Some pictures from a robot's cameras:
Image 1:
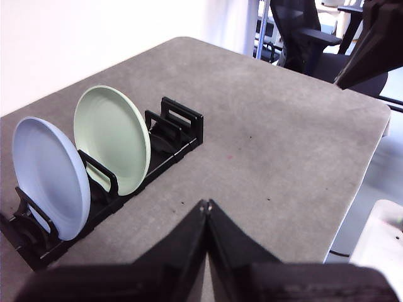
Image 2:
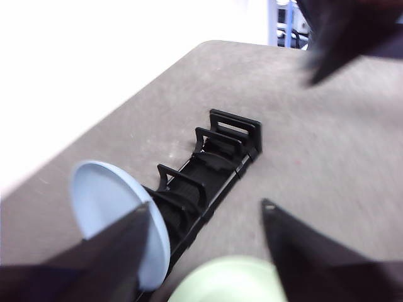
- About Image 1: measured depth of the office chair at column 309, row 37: 133.6 centimetres
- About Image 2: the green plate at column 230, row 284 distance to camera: 40.7 centimetres
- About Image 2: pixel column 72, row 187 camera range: 43.8 centimetres
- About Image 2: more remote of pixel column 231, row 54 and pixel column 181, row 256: Pixel column 231, row 54
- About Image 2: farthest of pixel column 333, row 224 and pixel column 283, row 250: Pixel column 333, row 224
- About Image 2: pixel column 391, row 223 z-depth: 43.8 centimetres
